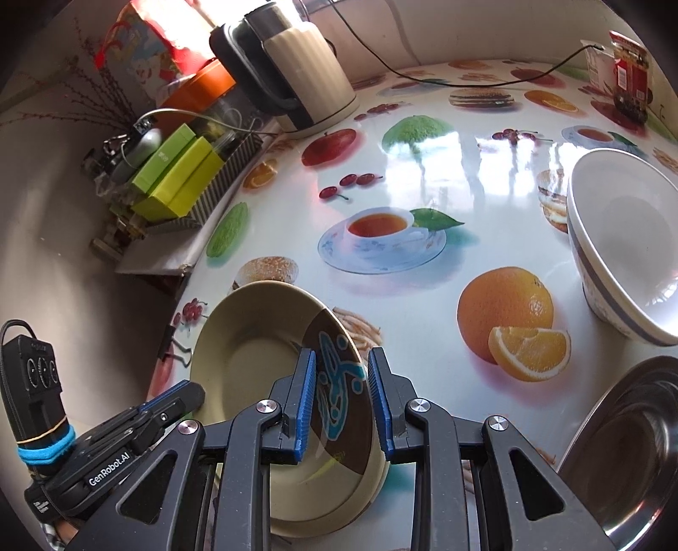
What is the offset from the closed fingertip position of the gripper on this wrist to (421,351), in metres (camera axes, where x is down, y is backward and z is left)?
(0.002, -0.020, -0.049)

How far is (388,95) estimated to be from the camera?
0.335 metres

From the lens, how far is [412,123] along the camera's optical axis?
0.262 meters

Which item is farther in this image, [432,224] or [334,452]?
[432,224]

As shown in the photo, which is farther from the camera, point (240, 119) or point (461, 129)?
point (240, 119)

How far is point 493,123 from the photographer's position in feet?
0.680

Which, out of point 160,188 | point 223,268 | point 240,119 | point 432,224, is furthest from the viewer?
point 240,119

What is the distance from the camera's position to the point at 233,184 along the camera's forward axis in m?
0.421

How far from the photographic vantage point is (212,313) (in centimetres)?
16.4

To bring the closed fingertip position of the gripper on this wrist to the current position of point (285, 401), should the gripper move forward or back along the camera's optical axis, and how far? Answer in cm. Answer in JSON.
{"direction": "back", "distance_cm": 4.8}

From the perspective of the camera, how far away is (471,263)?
0.159m

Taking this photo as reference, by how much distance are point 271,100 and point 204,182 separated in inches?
8.87

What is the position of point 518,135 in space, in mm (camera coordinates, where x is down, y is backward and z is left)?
(-156, -185, -184)

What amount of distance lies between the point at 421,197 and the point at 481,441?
0.191m

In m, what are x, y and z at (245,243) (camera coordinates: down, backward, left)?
(-0.053, -0.290, 0.109)

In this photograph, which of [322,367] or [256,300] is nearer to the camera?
[322,367]

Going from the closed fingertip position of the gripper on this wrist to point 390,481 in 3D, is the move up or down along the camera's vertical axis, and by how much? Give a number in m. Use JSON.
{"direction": "down", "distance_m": 0.076}

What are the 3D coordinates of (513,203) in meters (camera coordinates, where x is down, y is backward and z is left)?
(-0.065, -0.161, -0.135)

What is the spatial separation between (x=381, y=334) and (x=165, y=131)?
584 mm

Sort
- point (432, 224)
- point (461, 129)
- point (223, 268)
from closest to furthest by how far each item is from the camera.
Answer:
point (432, 224)
point (461, 129)
point (223, 268)

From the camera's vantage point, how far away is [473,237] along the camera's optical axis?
0.166m

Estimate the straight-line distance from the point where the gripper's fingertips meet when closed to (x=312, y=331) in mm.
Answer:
20

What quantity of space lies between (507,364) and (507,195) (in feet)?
0.431

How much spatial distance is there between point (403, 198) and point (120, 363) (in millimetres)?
1146

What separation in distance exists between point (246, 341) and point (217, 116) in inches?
20.06

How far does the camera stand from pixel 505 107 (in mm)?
211

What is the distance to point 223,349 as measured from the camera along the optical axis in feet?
0.542
